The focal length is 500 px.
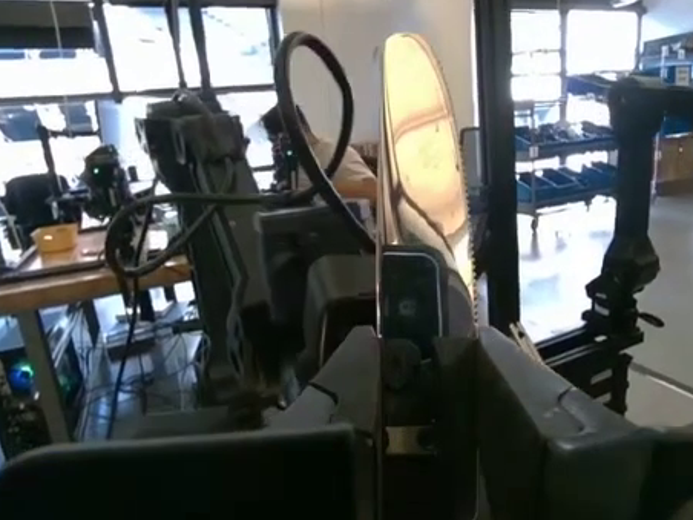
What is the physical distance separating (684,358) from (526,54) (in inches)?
124.36

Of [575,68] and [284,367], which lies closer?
[284,367]

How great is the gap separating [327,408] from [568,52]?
5.356 meters

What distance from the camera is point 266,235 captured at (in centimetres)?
26.3

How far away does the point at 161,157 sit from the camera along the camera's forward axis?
42.9 centimetres

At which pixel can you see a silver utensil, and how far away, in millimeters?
(419, 123), 126 millimeters

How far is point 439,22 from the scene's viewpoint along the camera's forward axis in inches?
163.70

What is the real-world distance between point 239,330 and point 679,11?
583.6cm

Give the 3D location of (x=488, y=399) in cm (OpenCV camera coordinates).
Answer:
(2.6, 2.5, 8.8)

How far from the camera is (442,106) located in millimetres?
132

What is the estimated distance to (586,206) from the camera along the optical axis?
4461 millimetres

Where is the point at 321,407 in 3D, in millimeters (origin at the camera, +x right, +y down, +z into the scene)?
(-3, 21, 69)

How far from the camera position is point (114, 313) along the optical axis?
9.885 ft

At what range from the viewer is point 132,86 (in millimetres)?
3615

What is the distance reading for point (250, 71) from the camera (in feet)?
14.485

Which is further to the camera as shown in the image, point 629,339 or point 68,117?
point 68,117

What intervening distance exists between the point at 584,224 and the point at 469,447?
483.4 centimetres

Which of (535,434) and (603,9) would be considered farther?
(603,9)
